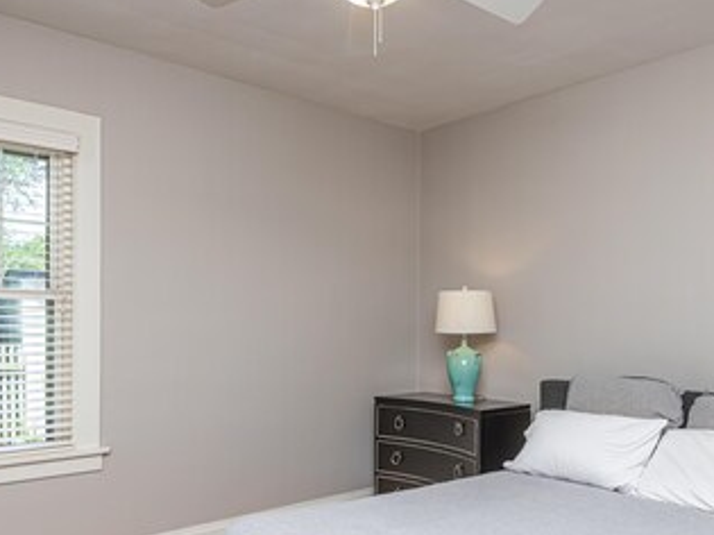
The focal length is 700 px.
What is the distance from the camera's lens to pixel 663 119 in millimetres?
3509

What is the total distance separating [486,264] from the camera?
440 centimetres

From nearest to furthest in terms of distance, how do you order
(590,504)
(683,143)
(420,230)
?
1. (590,504)
2. (683,143)
3. (420,230)

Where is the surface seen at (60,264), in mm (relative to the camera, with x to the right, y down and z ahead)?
(-1407, -1, 3458)

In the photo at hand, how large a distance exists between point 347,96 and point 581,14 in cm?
157

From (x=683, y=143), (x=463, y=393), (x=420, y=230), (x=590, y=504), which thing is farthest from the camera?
(x=420, y=230)

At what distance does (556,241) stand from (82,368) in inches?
103

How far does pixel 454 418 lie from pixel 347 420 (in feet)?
2.76

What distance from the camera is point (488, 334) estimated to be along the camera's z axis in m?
4.35

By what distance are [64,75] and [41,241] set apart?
2.58ft

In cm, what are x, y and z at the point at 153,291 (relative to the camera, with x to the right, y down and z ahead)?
(-104, 14, 369)

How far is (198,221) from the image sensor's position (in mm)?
3876

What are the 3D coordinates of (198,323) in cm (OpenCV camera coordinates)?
(-85, 31, 384)

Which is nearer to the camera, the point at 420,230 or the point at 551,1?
the point at 551,1

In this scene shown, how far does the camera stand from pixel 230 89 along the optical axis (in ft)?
13.3

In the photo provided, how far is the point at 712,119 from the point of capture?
331 cm

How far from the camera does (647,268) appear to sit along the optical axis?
3.53 meters

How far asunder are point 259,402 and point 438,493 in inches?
61.9

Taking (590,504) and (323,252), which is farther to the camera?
(323,252)

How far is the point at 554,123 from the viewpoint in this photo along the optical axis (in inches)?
159

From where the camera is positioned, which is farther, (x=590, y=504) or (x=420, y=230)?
(x=420, y=230)

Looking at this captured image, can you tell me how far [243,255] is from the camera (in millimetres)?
4033

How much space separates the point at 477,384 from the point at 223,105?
223cm
